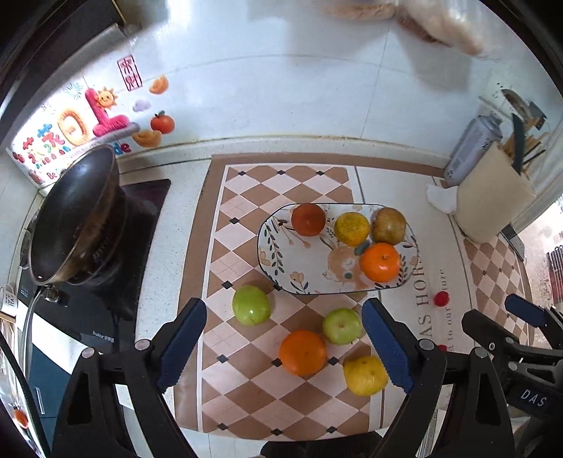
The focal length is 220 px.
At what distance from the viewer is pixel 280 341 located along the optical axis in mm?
299

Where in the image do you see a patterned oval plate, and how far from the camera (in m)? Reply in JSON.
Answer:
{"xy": [278, 262], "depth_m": 0.345}

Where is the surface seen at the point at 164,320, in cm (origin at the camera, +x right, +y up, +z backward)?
(-20.3, -13.8, -31.0)

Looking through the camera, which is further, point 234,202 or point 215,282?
point 234,202

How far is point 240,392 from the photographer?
26.1 cm

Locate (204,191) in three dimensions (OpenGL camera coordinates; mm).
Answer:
(-166, 101, -427)

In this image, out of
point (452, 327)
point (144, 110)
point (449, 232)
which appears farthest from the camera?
point (449, 232)

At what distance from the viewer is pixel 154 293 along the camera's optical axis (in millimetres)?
330

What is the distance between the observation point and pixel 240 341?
0.982 ft

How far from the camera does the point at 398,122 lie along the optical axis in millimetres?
380

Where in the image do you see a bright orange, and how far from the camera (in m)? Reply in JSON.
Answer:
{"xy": [380, 262], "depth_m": 0.295}

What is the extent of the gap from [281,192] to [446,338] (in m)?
0.434

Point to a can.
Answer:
[471,149]

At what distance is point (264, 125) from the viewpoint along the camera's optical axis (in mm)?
414

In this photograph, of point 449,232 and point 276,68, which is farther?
point 449,232

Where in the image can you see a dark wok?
(75, 220)

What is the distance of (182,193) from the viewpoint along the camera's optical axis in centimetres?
42.7

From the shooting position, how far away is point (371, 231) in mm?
369

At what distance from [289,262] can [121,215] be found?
33.3 cm

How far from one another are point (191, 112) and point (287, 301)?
1.356ft

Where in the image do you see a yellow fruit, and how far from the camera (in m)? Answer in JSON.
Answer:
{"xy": [364, 375], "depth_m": 0.225}

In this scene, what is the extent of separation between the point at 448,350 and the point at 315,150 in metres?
0.505
